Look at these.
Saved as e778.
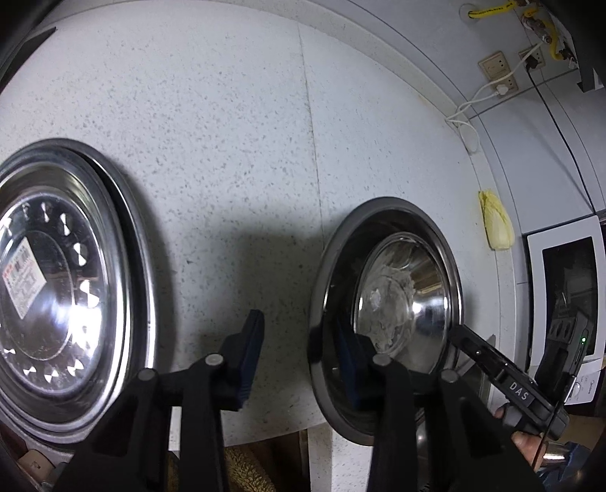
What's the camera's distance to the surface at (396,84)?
34.6 cm
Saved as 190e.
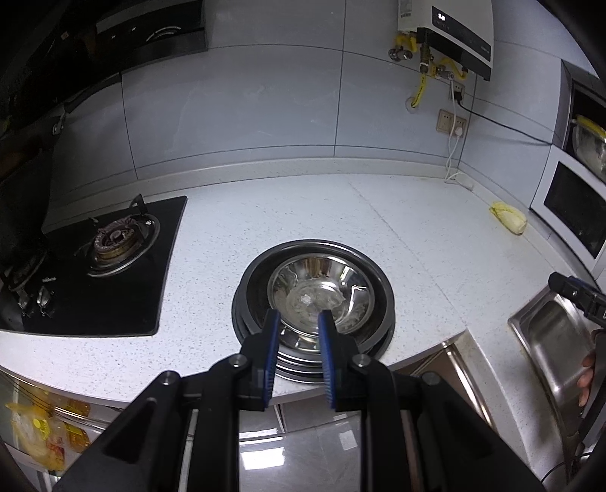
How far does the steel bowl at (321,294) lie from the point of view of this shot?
31.6 cm
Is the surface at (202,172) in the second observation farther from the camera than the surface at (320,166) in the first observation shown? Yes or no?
yes
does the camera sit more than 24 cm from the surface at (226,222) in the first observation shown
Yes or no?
no
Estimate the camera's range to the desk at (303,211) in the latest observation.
50.1 cm
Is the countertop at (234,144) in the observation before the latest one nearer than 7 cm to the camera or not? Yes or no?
no
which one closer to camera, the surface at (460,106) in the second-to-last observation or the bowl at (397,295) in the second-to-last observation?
the bowl at (397,295) in the second-to-last observation
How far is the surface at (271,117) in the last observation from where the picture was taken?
54.0 cm
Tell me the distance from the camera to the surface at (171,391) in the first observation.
6.4 cm
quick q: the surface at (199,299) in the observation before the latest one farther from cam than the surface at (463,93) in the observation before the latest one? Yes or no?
no
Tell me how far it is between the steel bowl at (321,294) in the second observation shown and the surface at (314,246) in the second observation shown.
6.9 cm
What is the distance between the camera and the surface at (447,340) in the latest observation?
27.2 cm
